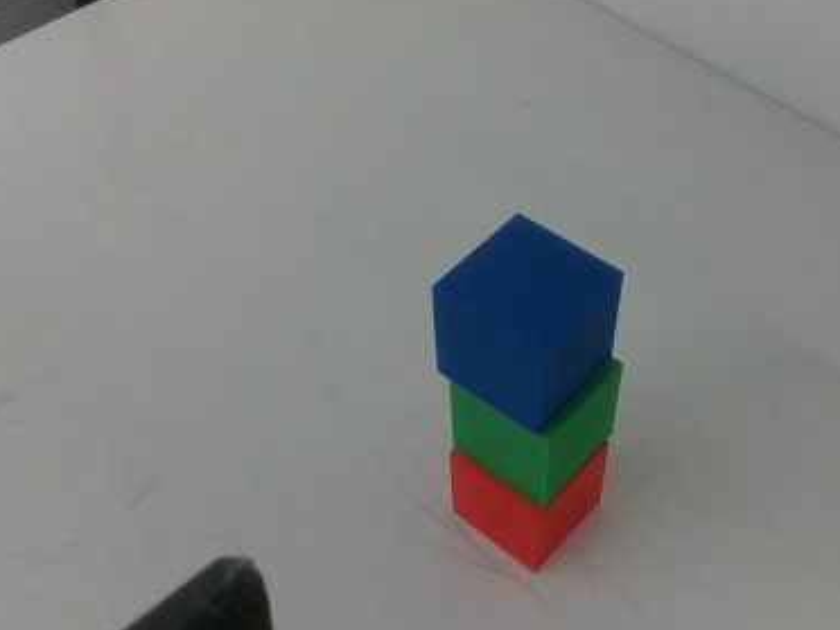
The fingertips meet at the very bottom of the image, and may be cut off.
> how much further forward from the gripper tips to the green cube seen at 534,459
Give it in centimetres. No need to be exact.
26
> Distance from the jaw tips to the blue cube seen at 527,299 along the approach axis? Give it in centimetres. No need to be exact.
24
